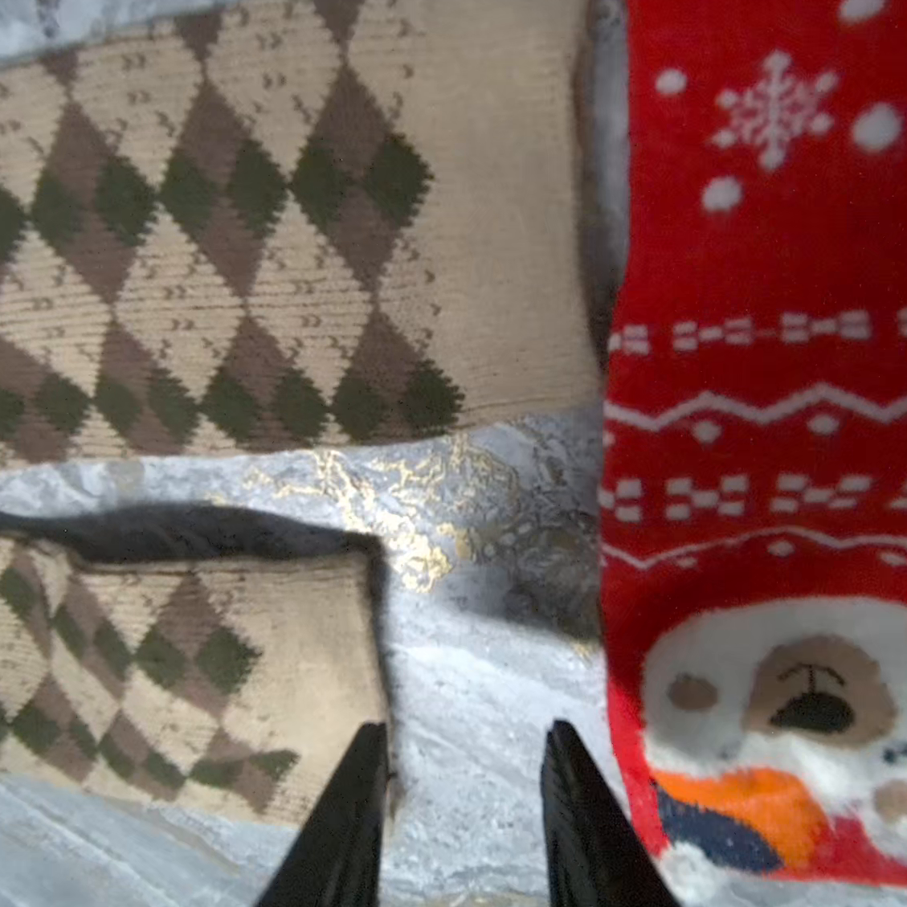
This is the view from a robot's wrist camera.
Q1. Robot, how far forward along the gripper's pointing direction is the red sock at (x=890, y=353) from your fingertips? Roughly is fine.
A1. 20 millimeters.

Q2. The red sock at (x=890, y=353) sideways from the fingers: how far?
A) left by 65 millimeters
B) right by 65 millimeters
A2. B

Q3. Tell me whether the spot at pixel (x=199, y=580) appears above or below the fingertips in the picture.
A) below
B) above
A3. B

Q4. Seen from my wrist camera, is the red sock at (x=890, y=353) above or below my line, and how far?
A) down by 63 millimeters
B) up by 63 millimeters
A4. B

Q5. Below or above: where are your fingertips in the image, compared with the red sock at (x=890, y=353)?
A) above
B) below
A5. B

